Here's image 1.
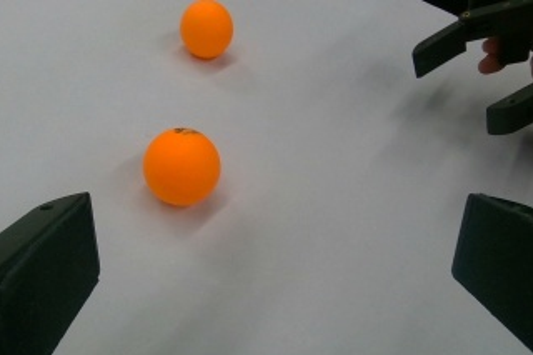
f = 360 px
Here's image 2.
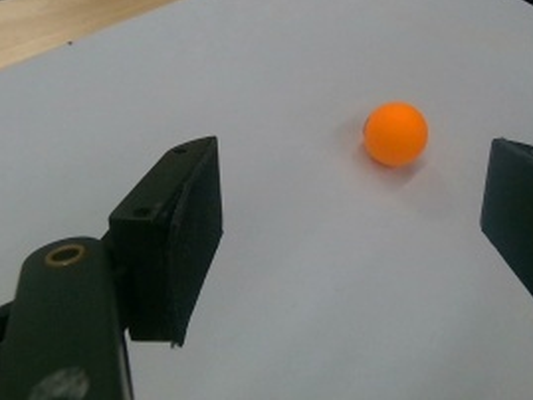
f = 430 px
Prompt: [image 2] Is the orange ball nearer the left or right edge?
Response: Right

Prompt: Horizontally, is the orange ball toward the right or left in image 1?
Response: Left

